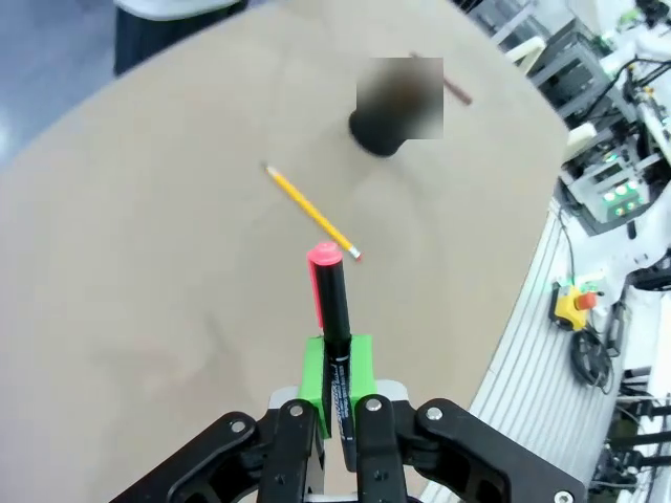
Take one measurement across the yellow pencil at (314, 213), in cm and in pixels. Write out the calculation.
Physical size ≈ 15.8 cm
Edges: (264, 163), (360, 259)
Size in the image = √((360 − 264)² + (259 − 163)²) = 136 px
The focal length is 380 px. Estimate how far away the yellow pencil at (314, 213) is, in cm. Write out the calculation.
Distance from the camera = focal length × physical size / size in the image = 380 × 15.8 / 136 = 44.1 cm
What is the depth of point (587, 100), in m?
1.83
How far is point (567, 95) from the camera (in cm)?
229.0
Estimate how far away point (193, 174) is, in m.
0.39
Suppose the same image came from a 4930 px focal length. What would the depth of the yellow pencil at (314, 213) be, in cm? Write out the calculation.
Distance from the camera = focal length × physical size / size in the image = 4930 × 15.8 / 136 = 572.8 cm
